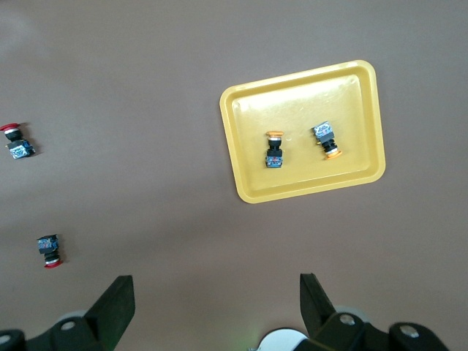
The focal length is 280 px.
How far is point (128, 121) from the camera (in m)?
0.655
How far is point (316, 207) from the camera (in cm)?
67.1
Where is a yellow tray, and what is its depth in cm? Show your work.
Position in the image: (292, 110)
Edges: (228, 146), (380, 118)
Span in the image = √((380 - 228)² + (146 - 118)²) = 155 px
Actual span ≈ 33.4 cm
Distance from the camera = focal length · actual span / span in the image = 280 · 33.4 / 155 = 60.3 cm
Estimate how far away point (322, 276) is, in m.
0.701
